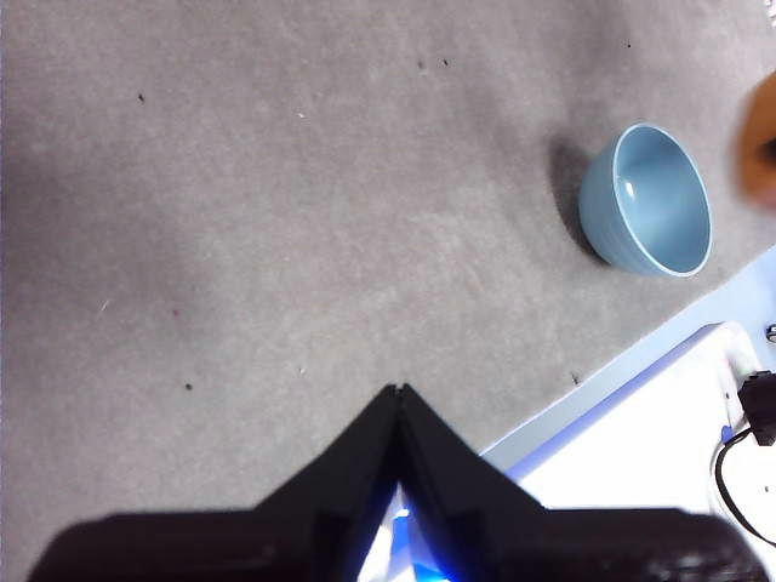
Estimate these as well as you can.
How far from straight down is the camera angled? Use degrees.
33

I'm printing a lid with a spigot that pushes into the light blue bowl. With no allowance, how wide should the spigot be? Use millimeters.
117

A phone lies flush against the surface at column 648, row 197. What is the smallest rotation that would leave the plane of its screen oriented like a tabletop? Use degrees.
75

